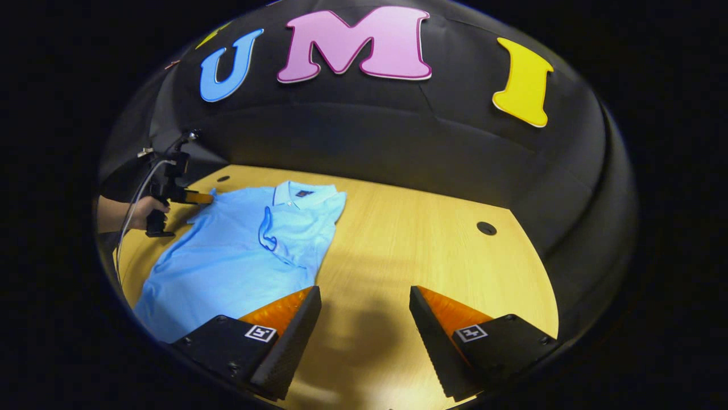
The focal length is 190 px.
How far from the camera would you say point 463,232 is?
35.9 cm

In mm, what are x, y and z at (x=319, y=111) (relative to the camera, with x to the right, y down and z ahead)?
(-111, -273, 379)

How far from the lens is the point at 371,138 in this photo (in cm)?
41.9

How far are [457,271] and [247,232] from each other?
15.62 inches

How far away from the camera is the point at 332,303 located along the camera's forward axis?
208 mm

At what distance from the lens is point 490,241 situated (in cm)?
33.2

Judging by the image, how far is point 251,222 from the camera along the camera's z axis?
13.03 inches

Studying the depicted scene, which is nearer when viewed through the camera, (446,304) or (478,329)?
(478,329)

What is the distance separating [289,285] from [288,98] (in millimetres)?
469

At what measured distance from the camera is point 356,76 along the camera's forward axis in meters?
0.297

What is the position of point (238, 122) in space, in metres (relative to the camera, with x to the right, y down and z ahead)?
(-0.417, -0.326, 0.425)

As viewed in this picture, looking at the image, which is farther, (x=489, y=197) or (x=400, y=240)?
(x=489, y=197)

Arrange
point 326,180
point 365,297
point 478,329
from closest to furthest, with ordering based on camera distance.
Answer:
point 478,329 < point 365,297 < point 326,180

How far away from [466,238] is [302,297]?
1.121 ft

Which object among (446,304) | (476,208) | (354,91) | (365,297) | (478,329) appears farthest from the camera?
(476,208)

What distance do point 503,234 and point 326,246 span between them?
0.409m

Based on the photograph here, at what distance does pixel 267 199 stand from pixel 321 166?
0.202 meters

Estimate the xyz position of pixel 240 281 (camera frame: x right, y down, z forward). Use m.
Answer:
(-0.190, 0.124, 0.212)

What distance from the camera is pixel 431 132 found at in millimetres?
370

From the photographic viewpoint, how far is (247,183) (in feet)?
1.587

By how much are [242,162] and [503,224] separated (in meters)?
0.918

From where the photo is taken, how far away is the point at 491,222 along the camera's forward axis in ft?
1.292

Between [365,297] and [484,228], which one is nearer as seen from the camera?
[365,297]
